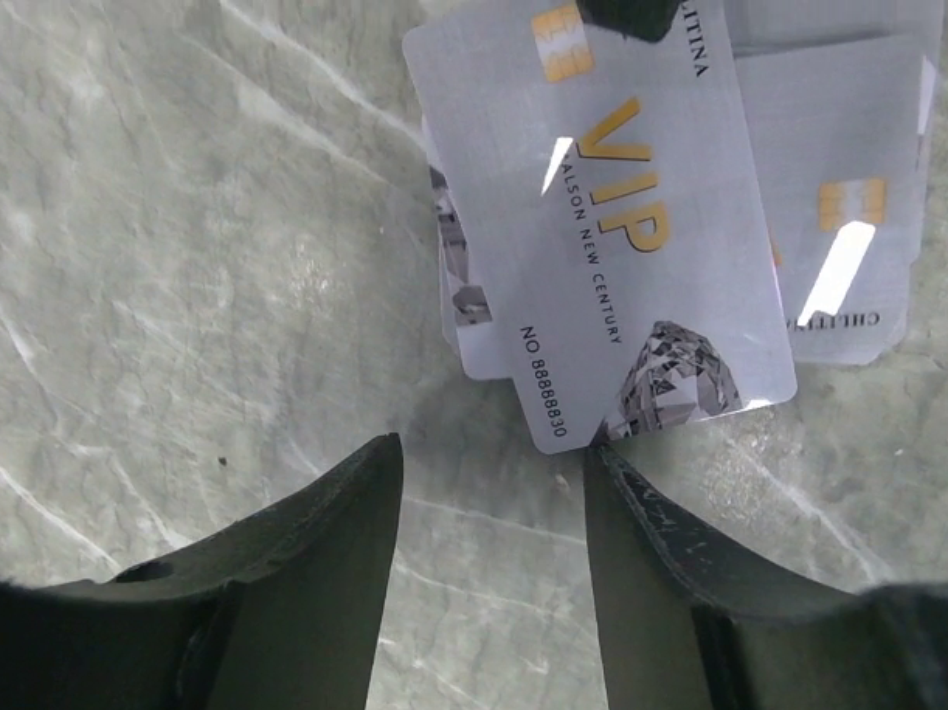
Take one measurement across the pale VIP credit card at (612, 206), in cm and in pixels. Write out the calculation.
Physical span ≈ 5.4 cm
Endpoints: (466, 239), (755, 174)
Span in the image = √((755 - 466)² + (239 - 174)²) = 296 px
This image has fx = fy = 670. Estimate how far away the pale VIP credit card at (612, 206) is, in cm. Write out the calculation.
Depth = focal length × physical span / span in the image = 670 × 5.4 / 296 = 12.2 cm
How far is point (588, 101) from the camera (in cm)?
11.8
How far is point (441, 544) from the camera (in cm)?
16.7
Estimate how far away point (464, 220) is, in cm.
12.8
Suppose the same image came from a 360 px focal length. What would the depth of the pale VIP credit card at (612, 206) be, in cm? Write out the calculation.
Depth = focal length × physical span / span in the image = 360 × 5.4 / 296 = 6.6 cm
